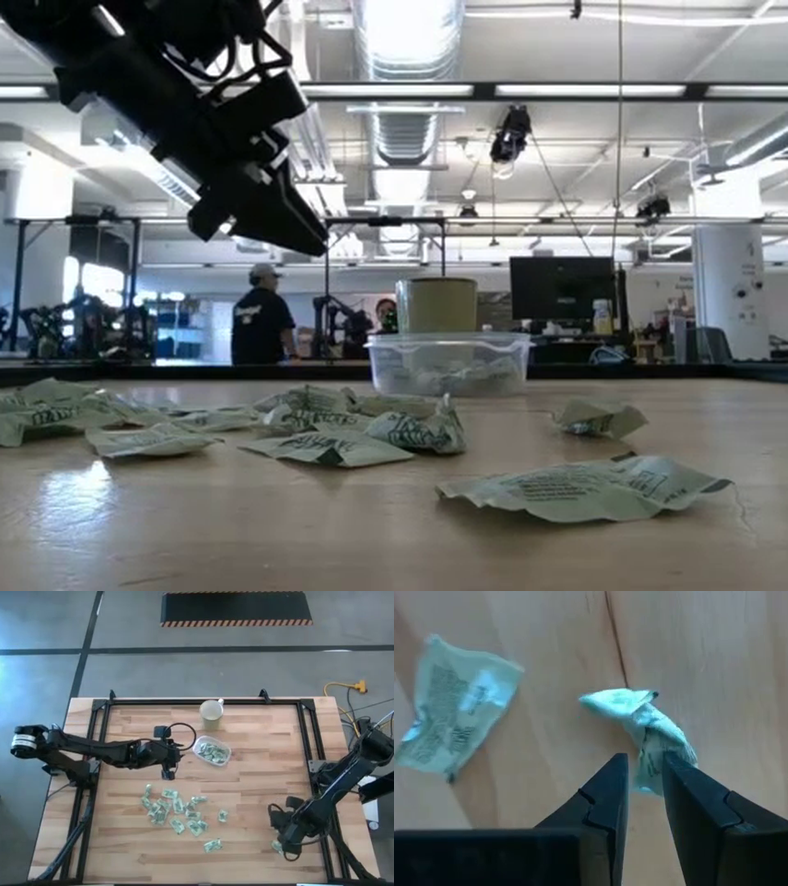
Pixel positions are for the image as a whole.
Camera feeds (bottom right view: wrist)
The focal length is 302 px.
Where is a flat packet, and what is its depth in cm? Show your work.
Position in the image: (454, 720)
Edge pixels: (415, 698), (493, 724)
Size in the image = sqrt((493 - 415)^2 + (724 - 698)^2) = 82 px
True size: about 2.9 cm
Depth = focal length * true size / size in the image = 302 * 2.9 / 82 = 10.7 cm
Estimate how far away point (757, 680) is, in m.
0.104
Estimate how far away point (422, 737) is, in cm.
11.2
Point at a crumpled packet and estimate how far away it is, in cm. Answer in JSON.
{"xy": [643, 724], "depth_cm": 10.6}
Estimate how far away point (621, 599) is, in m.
0.098
